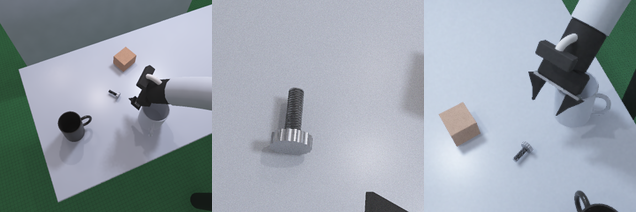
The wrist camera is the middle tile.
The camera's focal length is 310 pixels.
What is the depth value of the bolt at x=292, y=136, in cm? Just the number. 19.6
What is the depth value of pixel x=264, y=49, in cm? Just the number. 25.9
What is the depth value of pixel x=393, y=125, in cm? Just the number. 24.1
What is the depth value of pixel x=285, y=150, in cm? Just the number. 21.2
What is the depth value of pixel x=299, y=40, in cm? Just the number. 26.8
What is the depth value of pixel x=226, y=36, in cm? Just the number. 26.1
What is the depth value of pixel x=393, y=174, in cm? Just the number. 22.3
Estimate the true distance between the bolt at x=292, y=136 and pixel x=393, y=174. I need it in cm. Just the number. 8.1
